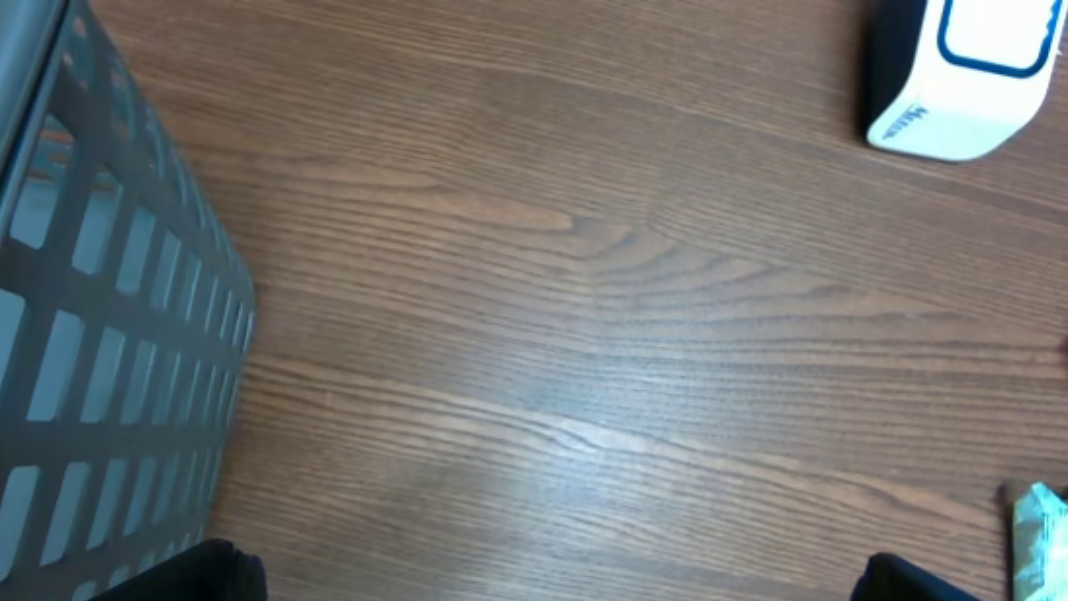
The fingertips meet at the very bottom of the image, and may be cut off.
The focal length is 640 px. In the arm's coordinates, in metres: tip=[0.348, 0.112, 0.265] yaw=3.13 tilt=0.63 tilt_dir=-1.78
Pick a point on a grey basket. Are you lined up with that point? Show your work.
Grey basket: at (89, 314)
Going straight down, the gripper lands at: (476, 490)
Gap right in the picture ~ -0.105 m
Gap up in the picture ~ 0.052 m
Picture right, in the arm's axes = (cos(yaw), sin(yaw)) = (cos(3.13), sin(3.13)) = (-1.000, 0.012)
Picture up, in the arm's axes = (-sin(yaw), cos(yaw)) = (-0.012, -1.000)
Move = gap right * picture right + gap up * picture up = -0.105 * (-1.000, 0.012) + 0.052 * (-0.012, -1.000) = (0.104, -0.053) m
Goal = tip + move = (0.348, 0.112) + (0.104, -0.053) = (0.452, 0.059) m
Length of the move = sqrt(0.104**2 + (-0.053)**2) = 0.117 m
Lined up (within 0.02 m)? 0.117 >= 0.02, so no
